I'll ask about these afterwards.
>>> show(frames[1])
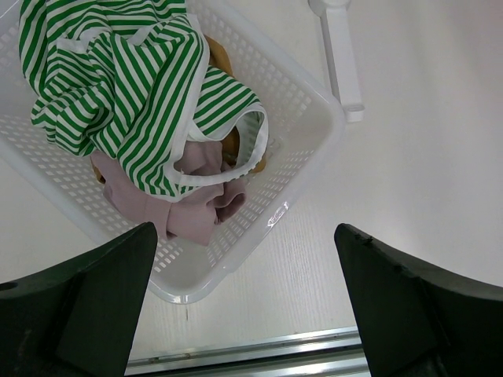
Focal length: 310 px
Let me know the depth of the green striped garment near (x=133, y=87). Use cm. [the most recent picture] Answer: 26
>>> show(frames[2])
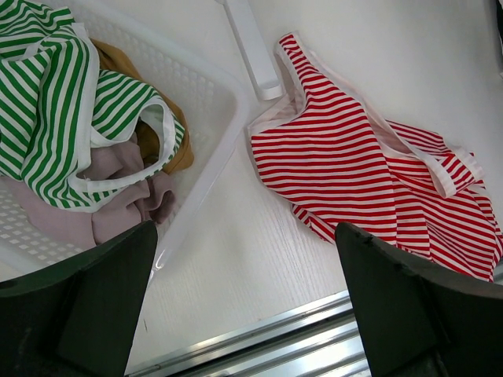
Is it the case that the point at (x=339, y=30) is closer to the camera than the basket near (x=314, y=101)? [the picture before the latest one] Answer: no
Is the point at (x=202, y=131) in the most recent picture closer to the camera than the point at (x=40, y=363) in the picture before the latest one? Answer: no
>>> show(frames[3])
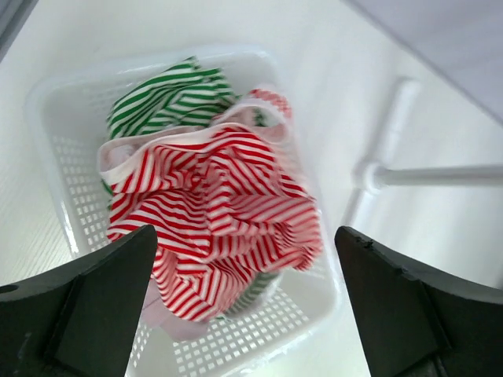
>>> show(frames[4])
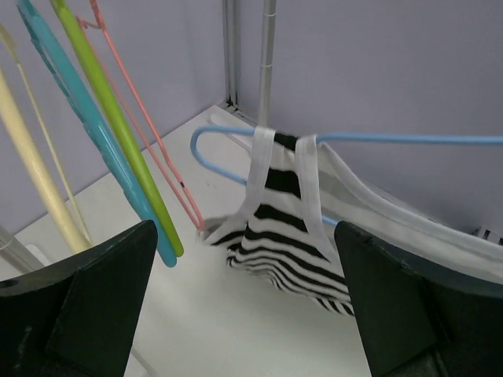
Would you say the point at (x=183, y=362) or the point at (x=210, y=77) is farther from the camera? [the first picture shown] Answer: point at (x=183, y=362)
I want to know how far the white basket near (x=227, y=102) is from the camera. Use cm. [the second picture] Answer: 33
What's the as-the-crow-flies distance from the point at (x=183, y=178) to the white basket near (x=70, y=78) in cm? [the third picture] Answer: 14
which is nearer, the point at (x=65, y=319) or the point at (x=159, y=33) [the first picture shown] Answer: point at (x=65, y=319)
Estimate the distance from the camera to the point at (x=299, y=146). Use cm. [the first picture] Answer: 37
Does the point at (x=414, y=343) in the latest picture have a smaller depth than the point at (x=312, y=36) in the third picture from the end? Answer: yes
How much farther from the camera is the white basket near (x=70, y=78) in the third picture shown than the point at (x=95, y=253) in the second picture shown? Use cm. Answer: 18
